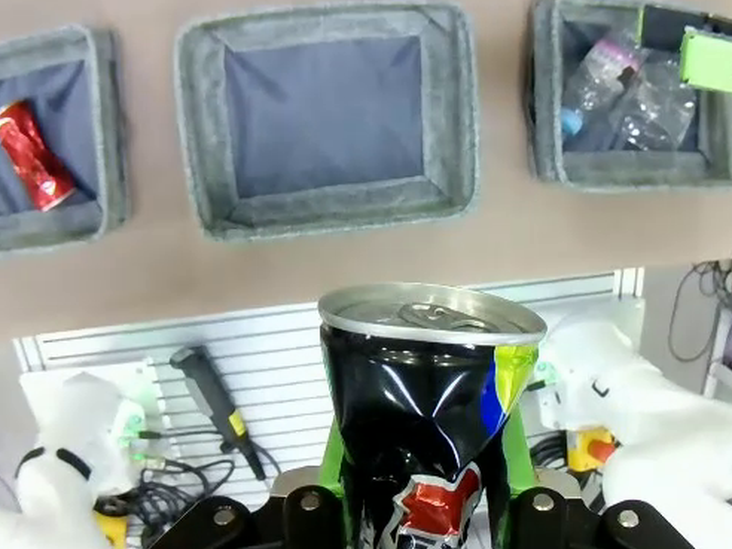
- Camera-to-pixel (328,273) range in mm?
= 626
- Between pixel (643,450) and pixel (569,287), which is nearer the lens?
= pixel (643,450)
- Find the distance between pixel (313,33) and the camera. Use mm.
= 526
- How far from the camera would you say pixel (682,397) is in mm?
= 602
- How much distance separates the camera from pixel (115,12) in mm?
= 498
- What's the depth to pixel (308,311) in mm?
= 801
